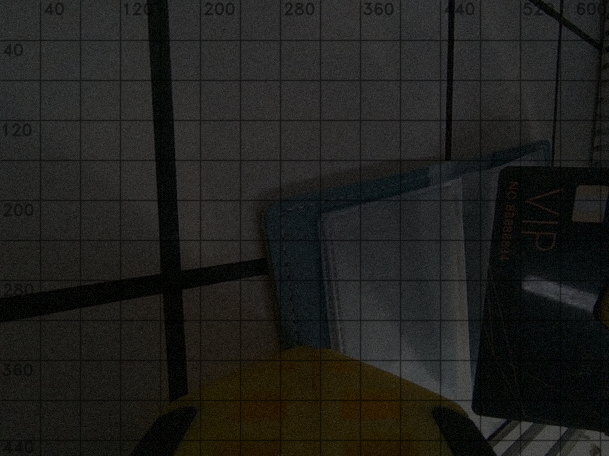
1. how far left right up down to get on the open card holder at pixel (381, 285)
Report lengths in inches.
right by 0.8 / up by 0.5
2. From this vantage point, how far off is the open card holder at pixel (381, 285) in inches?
4.1
